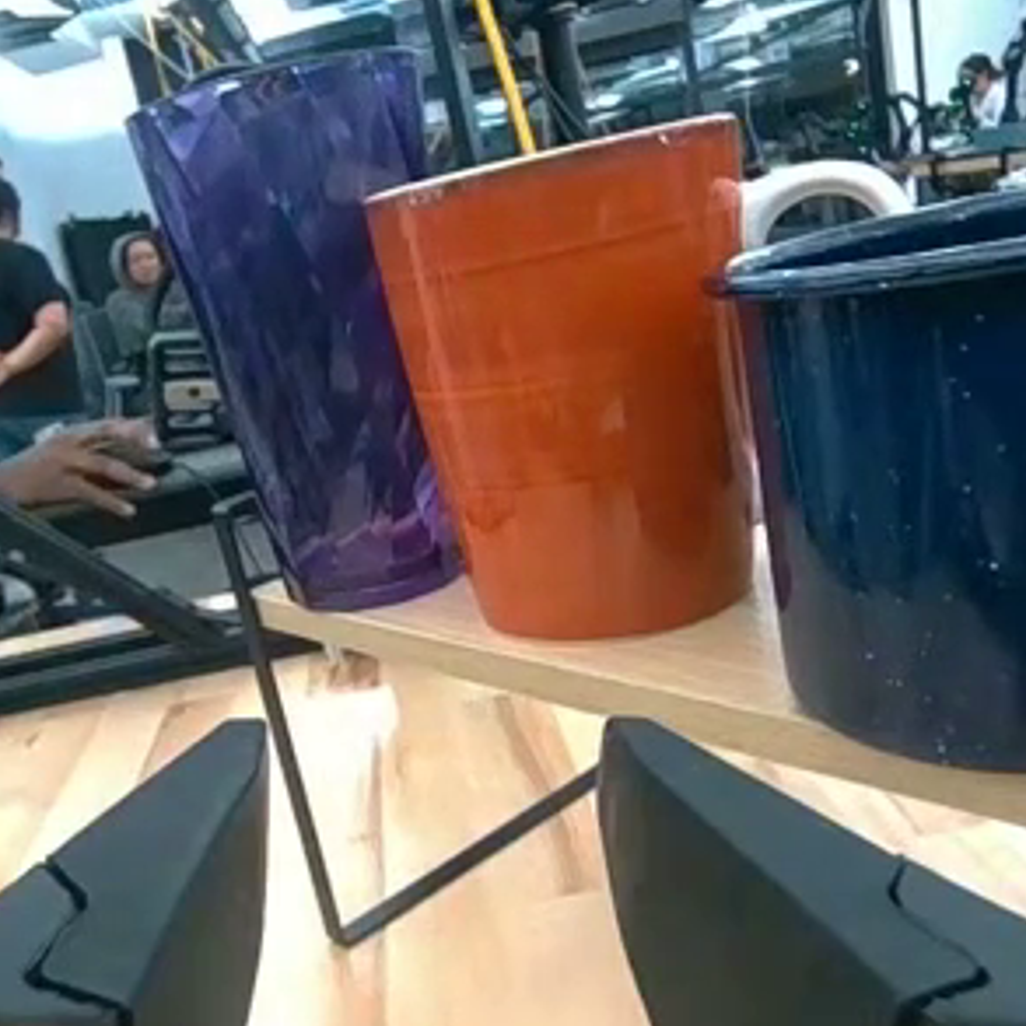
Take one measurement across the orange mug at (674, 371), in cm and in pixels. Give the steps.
True size ≈ 12.0 cm
Edges: (619, 138), (729, 605)
Size in pixels = √((729 − 619)² + (605 − 138)²) = 480 px
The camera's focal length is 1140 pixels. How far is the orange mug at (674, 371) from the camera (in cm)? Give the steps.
Depth = focal length × true size / size in pixels = 1140 × 12.0 / 480 = 28.5 cm
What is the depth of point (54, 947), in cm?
6.3
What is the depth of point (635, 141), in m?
0.255
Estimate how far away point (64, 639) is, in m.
0.878
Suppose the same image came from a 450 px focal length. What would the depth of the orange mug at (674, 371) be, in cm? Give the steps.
Depth = focal length × true size / size in pixels = 450 × 12.0 / 480 = 11.2 cm
